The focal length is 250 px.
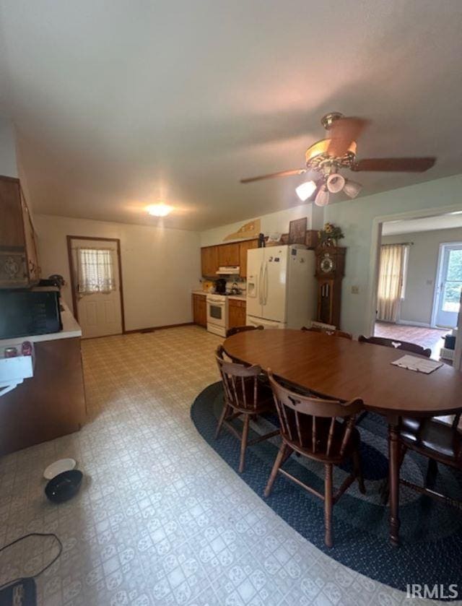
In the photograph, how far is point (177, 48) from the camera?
3.97 feet

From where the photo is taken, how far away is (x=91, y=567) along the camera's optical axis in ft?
4.02

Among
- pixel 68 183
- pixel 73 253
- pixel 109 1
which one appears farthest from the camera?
pixel 73 253

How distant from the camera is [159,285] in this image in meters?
6.01

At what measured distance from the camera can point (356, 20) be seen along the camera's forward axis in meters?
1.05

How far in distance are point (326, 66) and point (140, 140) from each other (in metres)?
1.43

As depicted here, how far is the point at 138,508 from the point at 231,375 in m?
0.97

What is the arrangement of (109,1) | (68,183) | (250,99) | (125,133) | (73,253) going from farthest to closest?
(73,253) > (68,183) > (125,133) > (250,99) > (109,1)

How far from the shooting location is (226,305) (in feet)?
17.0

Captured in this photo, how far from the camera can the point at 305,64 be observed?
4.22 feet

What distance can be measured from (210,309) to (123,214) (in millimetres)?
2549

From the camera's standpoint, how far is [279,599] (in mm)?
1099

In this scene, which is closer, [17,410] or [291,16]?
[291,16]

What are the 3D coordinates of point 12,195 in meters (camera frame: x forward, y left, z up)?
(1.87, 1.63, 0.81)

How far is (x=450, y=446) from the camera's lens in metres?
1.37

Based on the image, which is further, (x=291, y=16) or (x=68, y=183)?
(x=68, y=183)

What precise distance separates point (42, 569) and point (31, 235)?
10.1ft

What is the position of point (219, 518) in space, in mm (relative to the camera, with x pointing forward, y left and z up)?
(1466, 70, -1270)

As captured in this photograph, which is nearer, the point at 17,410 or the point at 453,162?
the point at 17,410

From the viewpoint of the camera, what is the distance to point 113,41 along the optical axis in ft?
3.84

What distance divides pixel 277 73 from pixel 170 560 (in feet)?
8.55

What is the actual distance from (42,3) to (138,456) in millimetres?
2589

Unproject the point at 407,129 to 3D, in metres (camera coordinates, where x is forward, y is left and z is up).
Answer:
(1.87, -1.32, 1.30)
